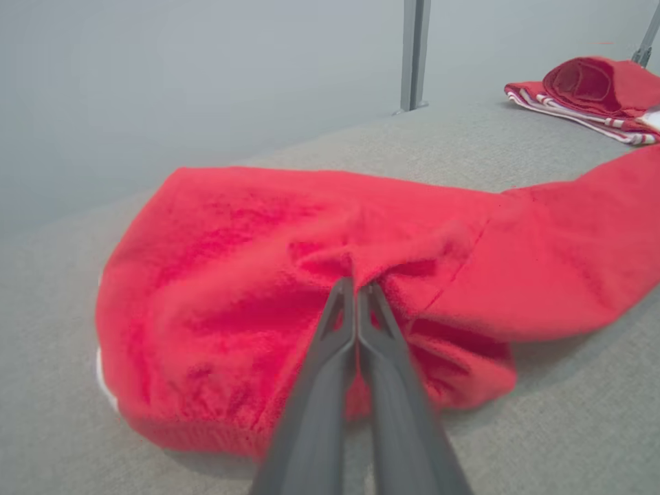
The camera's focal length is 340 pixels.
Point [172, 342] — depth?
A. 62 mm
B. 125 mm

B

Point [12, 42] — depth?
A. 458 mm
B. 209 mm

A

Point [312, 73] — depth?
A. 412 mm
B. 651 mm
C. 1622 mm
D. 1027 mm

B

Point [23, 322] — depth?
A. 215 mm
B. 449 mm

A

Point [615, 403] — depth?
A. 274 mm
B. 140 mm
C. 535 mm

B

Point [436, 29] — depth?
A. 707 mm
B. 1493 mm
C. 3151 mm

A

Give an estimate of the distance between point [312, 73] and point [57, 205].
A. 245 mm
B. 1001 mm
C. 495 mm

C

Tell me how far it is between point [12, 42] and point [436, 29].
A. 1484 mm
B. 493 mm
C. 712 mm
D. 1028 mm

C

